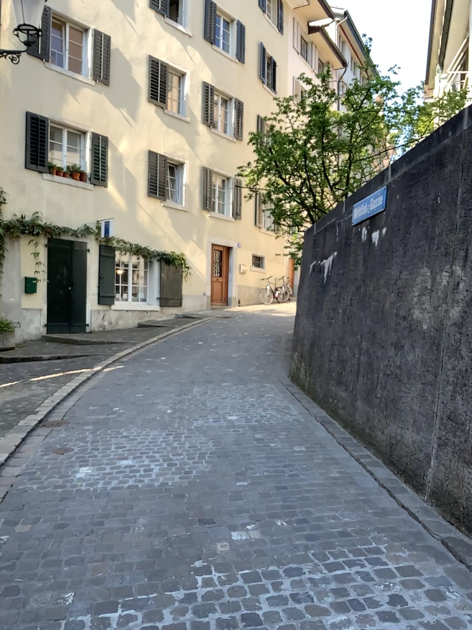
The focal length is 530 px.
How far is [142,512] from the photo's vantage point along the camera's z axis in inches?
123

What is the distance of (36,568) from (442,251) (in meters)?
2.95

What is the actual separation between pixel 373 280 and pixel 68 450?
2906mm

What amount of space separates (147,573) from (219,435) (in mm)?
2256

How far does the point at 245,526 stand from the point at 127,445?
1755 millimetres

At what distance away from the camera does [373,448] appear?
4145mm

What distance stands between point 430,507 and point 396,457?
62 centimetres

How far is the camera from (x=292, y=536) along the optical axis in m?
2.82

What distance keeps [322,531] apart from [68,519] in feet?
4.72

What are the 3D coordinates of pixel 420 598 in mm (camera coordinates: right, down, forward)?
(790, 1227, 2273)

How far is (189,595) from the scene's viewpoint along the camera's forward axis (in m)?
2.28

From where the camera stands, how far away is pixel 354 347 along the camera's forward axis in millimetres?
4863

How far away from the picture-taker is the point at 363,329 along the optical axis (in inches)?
183

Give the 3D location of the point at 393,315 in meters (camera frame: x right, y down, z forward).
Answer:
(1.20, 0.01, 4.06)

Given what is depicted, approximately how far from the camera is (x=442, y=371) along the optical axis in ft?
10.6

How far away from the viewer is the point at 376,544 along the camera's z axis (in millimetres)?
2738

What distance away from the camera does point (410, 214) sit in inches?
156

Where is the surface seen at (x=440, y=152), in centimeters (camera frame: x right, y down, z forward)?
(136, -107, 353)
